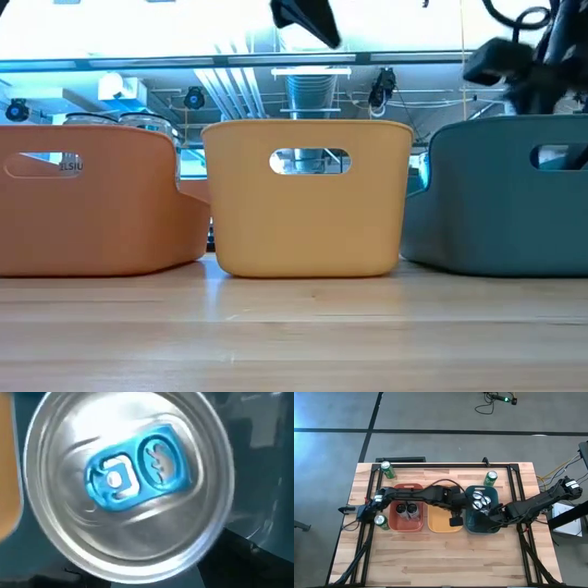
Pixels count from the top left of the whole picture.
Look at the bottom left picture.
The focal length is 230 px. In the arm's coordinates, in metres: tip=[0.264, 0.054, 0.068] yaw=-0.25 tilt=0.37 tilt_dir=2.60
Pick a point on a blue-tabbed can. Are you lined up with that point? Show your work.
Blue-tabbed can: at (128, 477)
Spot straight below the gripper: (183, 493)
Gap right in the picture: about 0.002 m
Gap up in the picture: about 0.033 m
Picture right, in the arm's axes = (cos(yaw), sin(yaw)) = (cos(-0.25), sin(-0.25)) = (0.969, -0.247)
Picture up, in the arm's axes = (-sin(yaw), cos(yaw)) = (0.247, 0.969)
Move = gap right * picture right + gap up * picture up = 0.002 * (0.969, -0.247) + 0.033 * (0.247, 0.969) = (0.010, 0.031) m
Goal = tip + move = (0.264, 0.054) + (0.010, 0.031) = (0.274, 0.085) m
Length of the move = sqrt(0.010^2 + 0.031^2) = 0.033 m
Lined up (within 0.02 m)? 0.033 >= 0.02, so no
